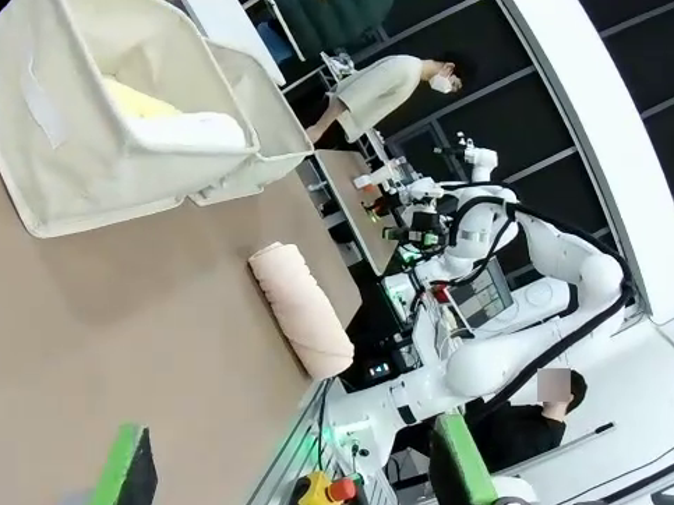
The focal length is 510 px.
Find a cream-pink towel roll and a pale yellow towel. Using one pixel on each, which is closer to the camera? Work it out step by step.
Cream-pink towel roll: at (300, 306), depth: about 72.6 cm
Pale yellow towel: at (140, 98), depth: about 52.6 cm
Comparison: 52.6 < 72.6
Closer: pale yellow towel
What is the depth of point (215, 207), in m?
0.73
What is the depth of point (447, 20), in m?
4.17
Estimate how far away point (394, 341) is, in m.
2.24
